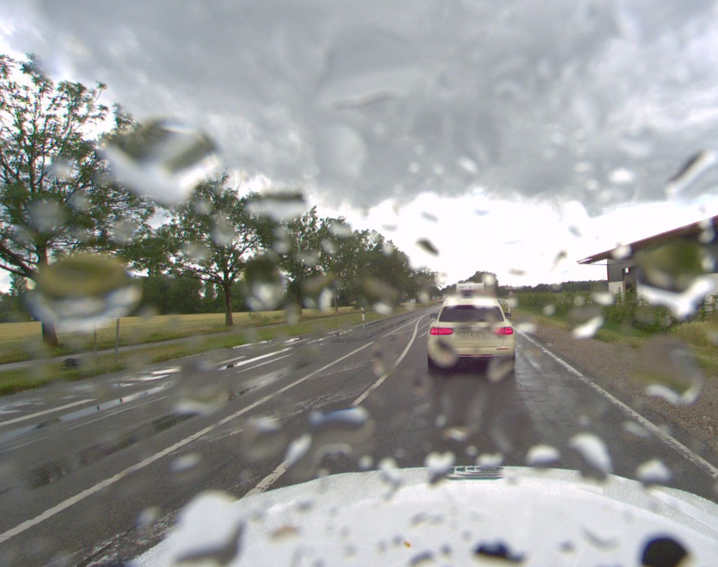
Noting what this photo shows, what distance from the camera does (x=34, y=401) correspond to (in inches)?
383

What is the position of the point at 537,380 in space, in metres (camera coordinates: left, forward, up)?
(-3.20, 7.65, -1.71)

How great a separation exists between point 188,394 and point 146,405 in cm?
68

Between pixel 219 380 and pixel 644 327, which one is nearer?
pixel 219 380

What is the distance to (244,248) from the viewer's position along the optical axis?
36.7 m

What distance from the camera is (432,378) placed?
27.6 ft

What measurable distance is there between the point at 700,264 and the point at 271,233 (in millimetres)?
41177

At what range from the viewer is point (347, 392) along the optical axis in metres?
7.44

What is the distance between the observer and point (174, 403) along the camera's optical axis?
7.89 m

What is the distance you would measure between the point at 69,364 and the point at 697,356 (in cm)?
1816

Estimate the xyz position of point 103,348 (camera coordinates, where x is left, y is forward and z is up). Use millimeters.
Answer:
(10962, 23479, -2907)

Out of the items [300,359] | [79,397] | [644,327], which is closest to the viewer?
[79,397]

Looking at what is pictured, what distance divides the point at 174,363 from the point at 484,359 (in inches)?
388

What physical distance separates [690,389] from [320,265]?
44965 millimetres

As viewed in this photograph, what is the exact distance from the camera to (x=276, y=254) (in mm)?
35904

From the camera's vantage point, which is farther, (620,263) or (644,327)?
(620,263)

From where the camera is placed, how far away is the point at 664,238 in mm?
44502

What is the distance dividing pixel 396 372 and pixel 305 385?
5.88ft

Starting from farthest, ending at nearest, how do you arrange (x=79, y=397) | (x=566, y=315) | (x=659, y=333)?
(x=566, y=315) > (x=659, y=333) > (x=79, y=397)

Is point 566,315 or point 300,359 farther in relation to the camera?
point 566,315

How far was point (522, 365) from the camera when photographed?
8.23m

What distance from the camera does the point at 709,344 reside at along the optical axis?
11.9m

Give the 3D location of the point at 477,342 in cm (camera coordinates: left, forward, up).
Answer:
(-230, 843, -111)
